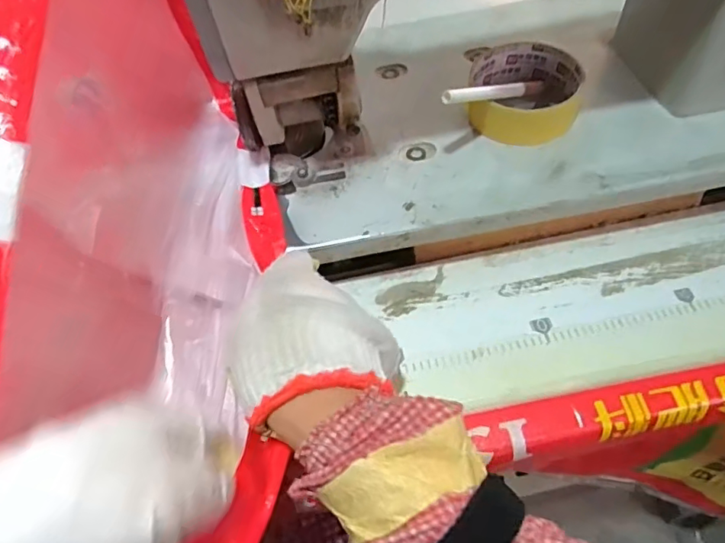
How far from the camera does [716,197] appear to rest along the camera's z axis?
0.407m

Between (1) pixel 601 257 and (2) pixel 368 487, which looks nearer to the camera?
(2) pixel 368 487

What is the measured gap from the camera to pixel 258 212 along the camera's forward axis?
0.359m

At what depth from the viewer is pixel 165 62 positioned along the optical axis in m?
0.387

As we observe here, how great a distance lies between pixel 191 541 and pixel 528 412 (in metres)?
0.201

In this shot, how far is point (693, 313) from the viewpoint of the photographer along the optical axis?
0.350m

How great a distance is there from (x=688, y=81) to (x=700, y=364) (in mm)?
196

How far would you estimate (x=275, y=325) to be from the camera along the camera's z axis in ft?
0.855

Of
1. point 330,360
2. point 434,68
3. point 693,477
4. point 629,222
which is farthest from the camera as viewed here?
point 693,477

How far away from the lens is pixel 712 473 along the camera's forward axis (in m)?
0.667

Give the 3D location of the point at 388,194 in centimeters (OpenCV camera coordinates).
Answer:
(1.8, -5.3, 36.4)

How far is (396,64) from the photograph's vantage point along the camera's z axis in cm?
44.8

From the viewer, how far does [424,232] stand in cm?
34.9

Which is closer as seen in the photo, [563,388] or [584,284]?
[563,388]

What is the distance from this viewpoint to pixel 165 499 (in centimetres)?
17.2

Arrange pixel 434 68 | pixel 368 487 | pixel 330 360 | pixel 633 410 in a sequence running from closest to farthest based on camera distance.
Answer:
pixel 368 487
pixel 330 360
pixel 633 410
pixel 434 68

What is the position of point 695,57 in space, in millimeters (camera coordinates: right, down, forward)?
(231, -149, 367)

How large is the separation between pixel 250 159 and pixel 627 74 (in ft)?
1.001

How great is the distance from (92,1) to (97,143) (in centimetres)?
9.2

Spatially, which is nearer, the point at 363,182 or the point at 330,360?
the point at 330,360

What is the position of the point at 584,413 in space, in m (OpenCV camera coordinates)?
(0.133, 0.085, 0.316)

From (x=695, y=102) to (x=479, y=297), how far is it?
20.3cm

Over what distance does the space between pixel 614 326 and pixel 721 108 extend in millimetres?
179
